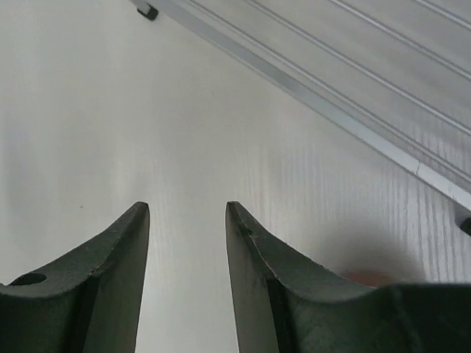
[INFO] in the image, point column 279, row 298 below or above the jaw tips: below
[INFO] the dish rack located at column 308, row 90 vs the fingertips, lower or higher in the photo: higher
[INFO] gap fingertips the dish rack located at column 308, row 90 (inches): 3
